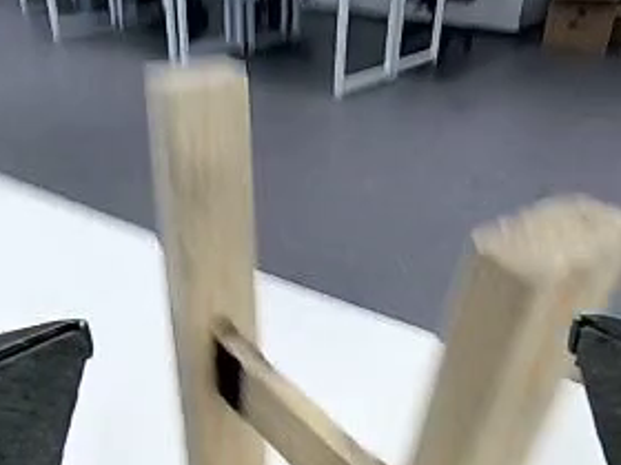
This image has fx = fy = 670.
Give the depth of point column 309, row 419 relative to the camera. (in cm) Round it. 18
If I'm looking through this camera, how far away is point column 229, row 213, in cm? Round it. 19
farther from camera: point column 94, row 218 than point column 245, row 408? Reply YES or NO. YES
Point column 278, row 424 and point column 94, row 218: distance, in cm? Round it. 53
Estimate the distance between the camera and point column 211, row 375. (in cm) Round it. 22
does point column 278, row 424 exceed 10cm in distance from the camera
Reply YES or NO. YES
Please compute the straight-line distance between point column 245, row 408 and point column 229, row 213. (in cm) Round it. 6
